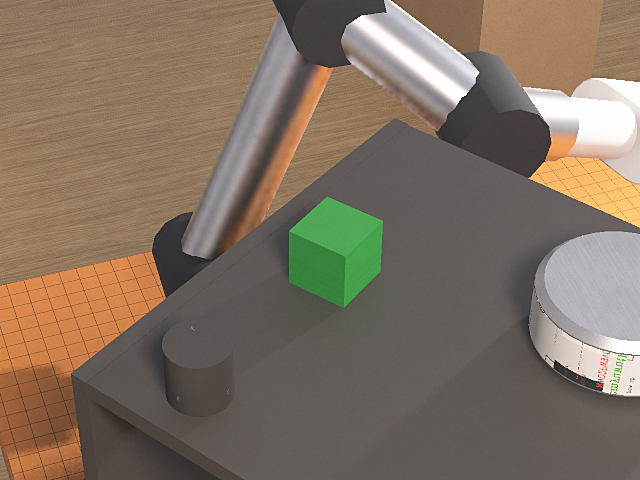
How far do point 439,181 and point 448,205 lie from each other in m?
0.021

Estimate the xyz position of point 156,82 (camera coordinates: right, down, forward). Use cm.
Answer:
(-34.4, -33.1, 311.0)

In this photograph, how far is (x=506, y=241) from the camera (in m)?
0.764

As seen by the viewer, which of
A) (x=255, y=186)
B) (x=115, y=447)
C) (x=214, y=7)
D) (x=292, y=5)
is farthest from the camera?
(x=214, y=7)

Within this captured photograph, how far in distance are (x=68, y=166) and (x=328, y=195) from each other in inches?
84.77

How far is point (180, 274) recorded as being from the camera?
1.130m

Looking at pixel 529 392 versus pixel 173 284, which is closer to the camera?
pixel 529 392

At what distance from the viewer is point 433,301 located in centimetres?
72.8

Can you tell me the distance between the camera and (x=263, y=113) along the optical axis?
1065 millimetres

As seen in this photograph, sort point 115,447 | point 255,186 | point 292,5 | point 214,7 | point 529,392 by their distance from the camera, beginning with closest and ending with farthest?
point 529,392 < point 115,447 < point 292,5 < point 255,186 < point 214,7

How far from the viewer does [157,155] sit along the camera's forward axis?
291.4 cm

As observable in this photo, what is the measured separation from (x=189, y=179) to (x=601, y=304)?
87.35 inches

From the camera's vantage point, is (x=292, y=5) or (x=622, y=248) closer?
(x=622, y=248)

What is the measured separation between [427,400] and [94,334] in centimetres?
65.6

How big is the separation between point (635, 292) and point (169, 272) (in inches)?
20.90

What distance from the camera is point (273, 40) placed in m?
1.046

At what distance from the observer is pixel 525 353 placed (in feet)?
2.299

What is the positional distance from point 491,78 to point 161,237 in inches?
12.18

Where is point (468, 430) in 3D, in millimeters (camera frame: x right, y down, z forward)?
(67, 85, 663)

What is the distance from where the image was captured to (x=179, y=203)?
110.21 inches

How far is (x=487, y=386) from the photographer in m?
0.684

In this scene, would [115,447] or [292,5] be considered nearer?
[115,447]

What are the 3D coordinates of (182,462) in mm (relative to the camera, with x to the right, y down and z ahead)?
(-73, 118, 788)
